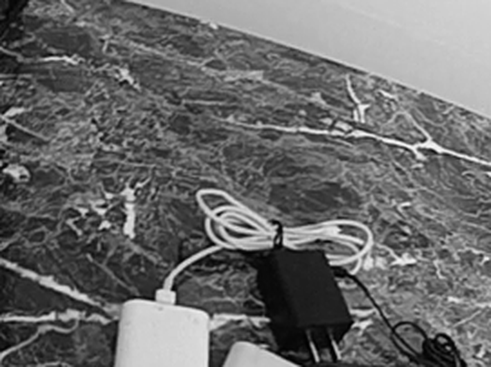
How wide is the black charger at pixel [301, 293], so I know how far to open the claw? Around 1.6 in
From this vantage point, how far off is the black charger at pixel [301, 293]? Around 12.4 in
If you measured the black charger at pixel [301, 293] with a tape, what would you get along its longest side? Around 2.4 in
